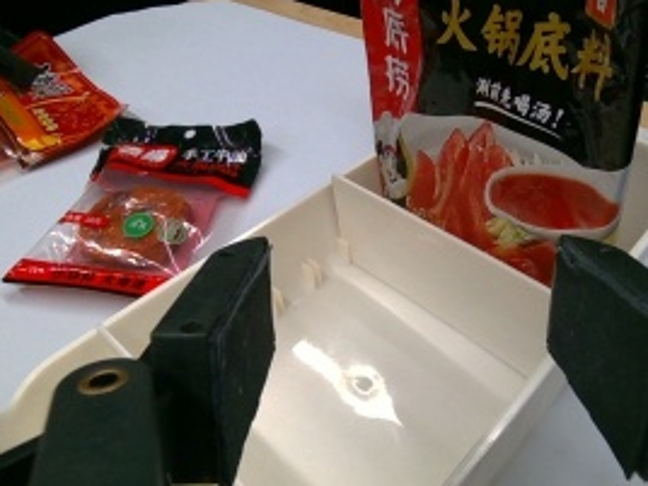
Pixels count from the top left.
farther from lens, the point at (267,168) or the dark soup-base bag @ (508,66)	The point at (267,168)
